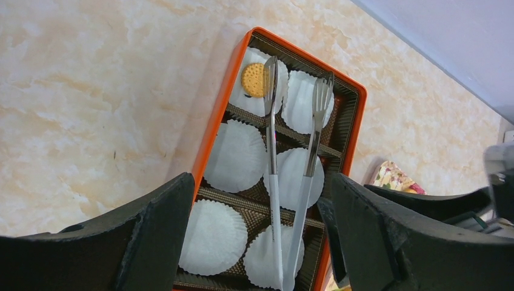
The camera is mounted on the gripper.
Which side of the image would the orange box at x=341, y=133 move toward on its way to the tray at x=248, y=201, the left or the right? left
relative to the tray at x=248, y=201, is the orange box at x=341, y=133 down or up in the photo up
